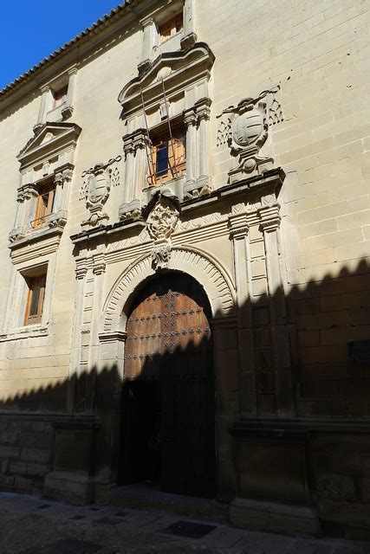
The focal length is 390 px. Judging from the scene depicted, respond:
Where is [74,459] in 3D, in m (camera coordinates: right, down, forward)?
(-1.91, 3.16, 6.75)

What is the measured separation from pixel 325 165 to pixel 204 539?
5168 mm

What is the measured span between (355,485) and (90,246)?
6.16 m

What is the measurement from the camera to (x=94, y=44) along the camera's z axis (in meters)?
10.5

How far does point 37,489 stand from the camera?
723 cm

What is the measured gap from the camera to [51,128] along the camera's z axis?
34.1ft

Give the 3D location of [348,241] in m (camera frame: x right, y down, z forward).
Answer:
(2.19, -0.47, 5.21)

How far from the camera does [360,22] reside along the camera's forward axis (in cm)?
608

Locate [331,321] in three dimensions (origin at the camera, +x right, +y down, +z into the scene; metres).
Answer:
(1.90, 0.58, 5.06)

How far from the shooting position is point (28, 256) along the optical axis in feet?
31.3

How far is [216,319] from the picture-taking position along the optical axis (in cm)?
592

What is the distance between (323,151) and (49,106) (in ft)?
28.4

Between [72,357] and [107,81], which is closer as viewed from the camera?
[72,357]

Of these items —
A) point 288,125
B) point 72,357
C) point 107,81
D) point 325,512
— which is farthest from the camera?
point 107,81

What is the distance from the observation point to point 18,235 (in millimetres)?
9883

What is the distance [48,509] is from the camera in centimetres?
614

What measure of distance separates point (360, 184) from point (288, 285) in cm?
169

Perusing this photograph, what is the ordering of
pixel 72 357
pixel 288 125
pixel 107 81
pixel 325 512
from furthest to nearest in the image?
1. pixel 107 81
2. pixel 72 357
3. pixel 288 125
4. pixel 325 512

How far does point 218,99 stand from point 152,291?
3860 millimetres

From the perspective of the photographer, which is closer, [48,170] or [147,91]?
[147,91]

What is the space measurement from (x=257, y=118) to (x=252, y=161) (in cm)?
83

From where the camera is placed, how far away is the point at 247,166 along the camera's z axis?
6449 mm

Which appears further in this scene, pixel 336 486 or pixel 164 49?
pixel 164 49
